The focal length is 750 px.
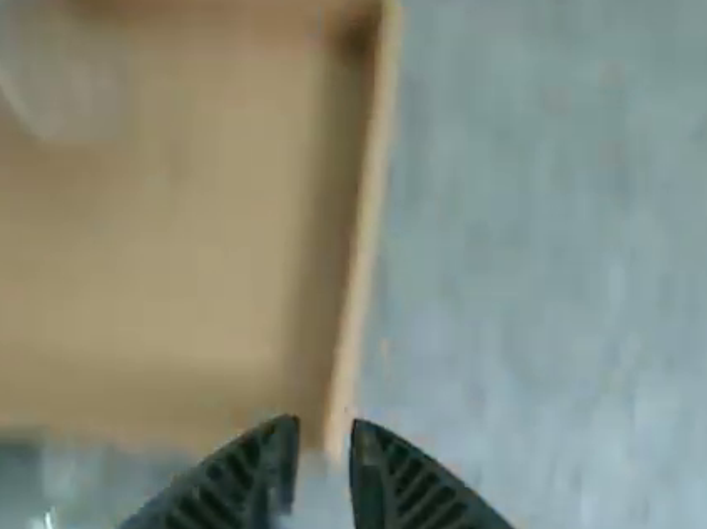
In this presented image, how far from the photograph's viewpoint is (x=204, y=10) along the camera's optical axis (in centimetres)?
26.5

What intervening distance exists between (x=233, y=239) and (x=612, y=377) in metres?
0.14

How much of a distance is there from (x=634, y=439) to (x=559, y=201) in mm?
88

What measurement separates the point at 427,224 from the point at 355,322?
0.199 ft

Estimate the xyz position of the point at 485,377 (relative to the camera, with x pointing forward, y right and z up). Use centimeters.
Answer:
(25.9, 4.6, -3.9)

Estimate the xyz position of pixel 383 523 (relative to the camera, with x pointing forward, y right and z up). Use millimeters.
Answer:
(108, 4, -38)

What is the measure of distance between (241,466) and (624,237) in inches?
7.54

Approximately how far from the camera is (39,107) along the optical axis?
26.1 centimetres

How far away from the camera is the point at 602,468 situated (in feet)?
0.84

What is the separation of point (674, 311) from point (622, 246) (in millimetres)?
29

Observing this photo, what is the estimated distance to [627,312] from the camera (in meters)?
0.26

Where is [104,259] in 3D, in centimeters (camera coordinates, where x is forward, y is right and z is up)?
(25.7, -8.4, 0.2)

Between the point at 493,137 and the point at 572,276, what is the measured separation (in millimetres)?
56

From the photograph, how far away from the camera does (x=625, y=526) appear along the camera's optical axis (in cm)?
25.6

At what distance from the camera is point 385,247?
262 millimetres

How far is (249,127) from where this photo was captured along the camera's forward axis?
0.26 meters

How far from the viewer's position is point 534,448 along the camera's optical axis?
257mm

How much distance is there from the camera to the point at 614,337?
0.856ft
